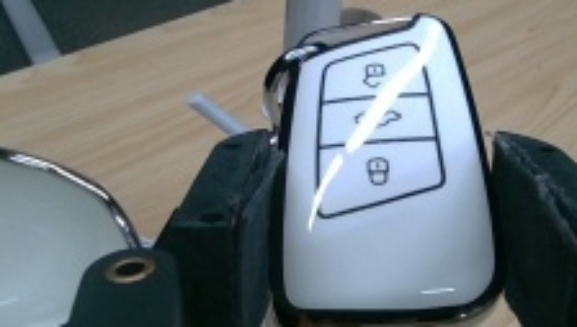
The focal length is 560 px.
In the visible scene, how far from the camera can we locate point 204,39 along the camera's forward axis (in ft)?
1.492

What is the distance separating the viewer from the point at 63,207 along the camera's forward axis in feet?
0.823

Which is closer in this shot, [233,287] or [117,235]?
[233,287]

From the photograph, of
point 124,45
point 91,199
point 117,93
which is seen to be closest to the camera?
point 91,199

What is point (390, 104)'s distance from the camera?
109mm

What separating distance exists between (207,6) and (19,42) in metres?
0.505

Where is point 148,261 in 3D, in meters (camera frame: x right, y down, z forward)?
(-0.017, 0.012, 0.071)

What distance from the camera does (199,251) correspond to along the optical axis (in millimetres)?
73

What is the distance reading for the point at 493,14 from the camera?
0.505 m

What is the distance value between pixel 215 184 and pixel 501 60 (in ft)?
1.417

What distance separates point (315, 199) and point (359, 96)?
2.7 cm

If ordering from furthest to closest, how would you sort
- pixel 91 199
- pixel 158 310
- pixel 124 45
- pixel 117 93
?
pixel 124 45 → pixel 117 93 → pixel 91 199 → pixel 158 310

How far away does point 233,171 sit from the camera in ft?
0.283

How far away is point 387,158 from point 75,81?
0.364 metres

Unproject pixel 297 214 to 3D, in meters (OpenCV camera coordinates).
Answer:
(0.002, 0.009, 0.094)

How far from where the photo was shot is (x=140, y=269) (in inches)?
2.81

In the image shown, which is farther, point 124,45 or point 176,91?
point 124,45

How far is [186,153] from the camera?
0.374m

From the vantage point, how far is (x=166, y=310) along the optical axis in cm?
6.3

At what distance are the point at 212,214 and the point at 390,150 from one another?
3.8 centimetres

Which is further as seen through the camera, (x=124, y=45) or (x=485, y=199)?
(x=124, y=45)

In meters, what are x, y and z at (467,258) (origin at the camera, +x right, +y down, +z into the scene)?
(0.028, 0.015, 0.087)

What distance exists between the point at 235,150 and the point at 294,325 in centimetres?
3.0
